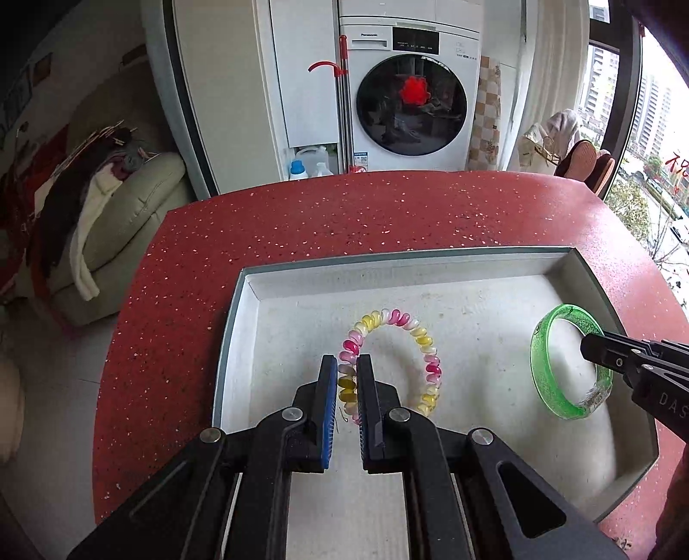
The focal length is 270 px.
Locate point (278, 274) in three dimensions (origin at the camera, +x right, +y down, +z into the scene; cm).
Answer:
(-4.8, -1.4, 18.3)

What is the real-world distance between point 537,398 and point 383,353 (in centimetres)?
11.6

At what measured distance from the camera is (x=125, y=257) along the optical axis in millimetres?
618

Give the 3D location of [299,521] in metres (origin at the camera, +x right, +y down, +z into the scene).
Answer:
(-0.027, 0.126, 0.106)

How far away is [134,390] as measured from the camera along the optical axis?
0.158 metres

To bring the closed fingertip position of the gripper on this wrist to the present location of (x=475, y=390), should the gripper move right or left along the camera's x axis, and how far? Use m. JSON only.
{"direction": "right", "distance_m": 0.082}

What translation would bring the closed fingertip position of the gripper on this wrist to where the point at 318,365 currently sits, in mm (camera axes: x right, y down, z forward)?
(-19, 11, 36)

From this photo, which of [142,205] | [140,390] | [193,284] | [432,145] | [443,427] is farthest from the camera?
[432,145]

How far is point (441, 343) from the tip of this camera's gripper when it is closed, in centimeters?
7.6

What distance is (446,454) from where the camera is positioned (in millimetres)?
61

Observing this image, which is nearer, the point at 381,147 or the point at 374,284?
the point at 374,284

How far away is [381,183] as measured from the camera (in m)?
0.312

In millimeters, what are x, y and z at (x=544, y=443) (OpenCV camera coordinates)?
(128, 97, 116)

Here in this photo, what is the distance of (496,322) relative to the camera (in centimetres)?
17.8

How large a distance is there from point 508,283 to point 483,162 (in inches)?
52.02

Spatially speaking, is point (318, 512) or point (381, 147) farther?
point (381, 147)

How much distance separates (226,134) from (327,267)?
2.753ft

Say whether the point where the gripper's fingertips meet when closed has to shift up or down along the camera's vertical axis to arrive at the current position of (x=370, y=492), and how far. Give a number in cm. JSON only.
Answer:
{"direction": "down", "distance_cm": 7.3}

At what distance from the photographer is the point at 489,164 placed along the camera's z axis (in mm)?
1156

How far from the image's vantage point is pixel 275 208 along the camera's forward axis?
291 millimetres

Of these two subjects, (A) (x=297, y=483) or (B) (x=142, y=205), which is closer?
(A) (x=297, y=483)

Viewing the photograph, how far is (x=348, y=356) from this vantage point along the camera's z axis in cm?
13.6

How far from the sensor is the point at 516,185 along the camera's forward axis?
31.7cm

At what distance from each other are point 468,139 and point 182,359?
138.1cm

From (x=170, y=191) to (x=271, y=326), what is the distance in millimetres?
821

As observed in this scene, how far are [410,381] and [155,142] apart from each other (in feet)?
4.034

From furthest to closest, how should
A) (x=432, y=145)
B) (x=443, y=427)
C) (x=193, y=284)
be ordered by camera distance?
(x=432, y=145), (x=193, y=284), (x=443, y=427)
